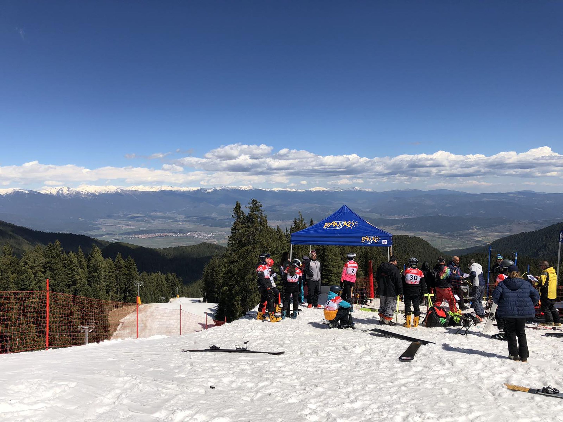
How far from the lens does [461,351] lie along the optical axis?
24.4 feet

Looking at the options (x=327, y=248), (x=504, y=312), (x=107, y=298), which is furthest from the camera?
(x=107, y=298)

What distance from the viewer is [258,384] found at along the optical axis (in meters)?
5.70

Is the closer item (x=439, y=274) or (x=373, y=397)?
(x=373, y=397)

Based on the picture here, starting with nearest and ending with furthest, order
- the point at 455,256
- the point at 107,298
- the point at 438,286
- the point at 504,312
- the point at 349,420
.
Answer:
1. the point at 349,420
2. the point at 504,312
3. the point at 438,286
4. the point at 455,256
5. the point at 107,298

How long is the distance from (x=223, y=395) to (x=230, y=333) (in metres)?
5.28

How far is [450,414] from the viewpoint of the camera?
4.44 meters

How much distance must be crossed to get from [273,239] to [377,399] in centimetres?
2975

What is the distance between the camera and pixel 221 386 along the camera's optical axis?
18.3ft

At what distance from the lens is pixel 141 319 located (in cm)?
3497

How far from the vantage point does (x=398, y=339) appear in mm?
8484

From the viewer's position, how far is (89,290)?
161 feet

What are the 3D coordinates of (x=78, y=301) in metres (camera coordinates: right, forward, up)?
(-26.91, 44.22, -12.04)

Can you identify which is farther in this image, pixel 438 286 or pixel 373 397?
pixel 438 286

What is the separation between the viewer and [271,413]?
4586mm

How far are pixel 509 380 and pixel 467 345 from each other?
2396mm

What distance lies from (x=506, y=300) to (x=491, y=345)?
1.70 meters

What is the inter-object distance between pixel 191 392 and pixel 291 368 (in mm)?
2166

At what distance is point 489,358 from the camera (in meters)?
6.78

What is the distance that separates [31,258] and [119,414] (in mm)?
55888

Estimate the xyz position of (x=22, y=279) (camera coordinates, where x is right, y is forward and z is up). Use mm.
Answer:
(-31259, 40344, -8296)

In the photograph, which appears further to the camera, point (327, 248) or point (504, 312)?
point (327, 248)

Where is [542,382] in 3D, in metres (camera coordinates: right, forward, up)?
(4.34, 5.56, -2.85)
